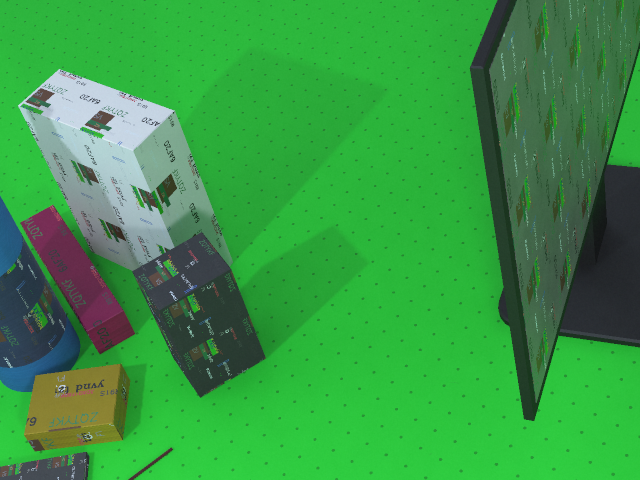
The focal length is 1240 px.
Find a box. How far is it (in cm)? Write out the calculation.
Pixel: (78, 279)
Edge pixels: (60, 288), (94, 267)
Span in the image = √((94 - 60)² + (288 - 267)²) = 40 px
Physical span ≈ 4.0 cm
Depth = focal length · physical span / span in the image = 1240 · 4.0 / 40 = 124.0 cm
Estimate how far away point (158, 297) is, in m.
1.09
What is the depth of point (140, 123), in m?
1.13
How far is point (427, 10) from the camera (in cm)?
150.8
